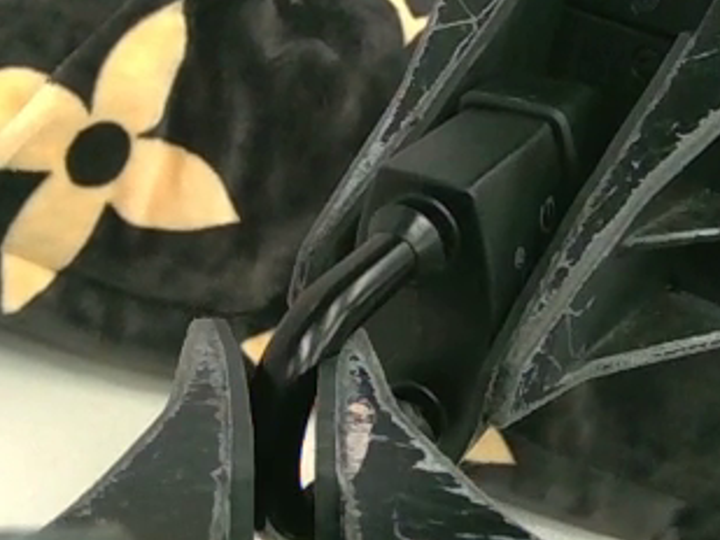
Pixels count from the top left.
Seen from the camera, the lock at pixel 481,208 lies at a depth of 15 cm.
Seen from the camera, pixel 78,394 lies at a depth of 53 cm.
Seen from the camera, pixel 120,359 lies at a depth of 53 cm.
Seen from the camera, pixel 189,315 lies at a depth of 53 cm.
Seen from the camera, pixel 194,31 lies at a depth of 51 cm.
